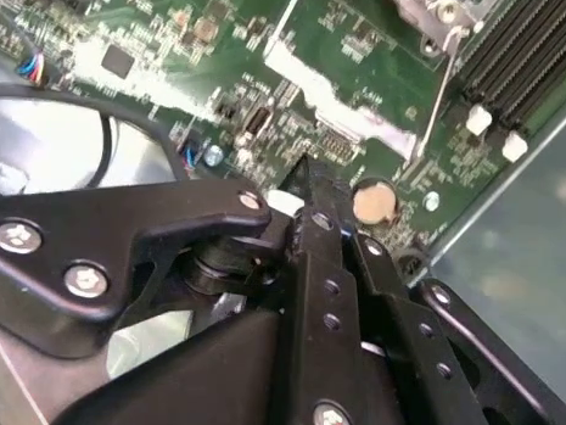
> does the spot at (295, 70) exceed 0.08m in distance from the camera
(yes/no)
Yes.
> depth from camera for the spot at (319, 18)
0.187m.
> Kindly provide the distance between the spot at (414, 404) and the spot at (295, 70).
0.104m.
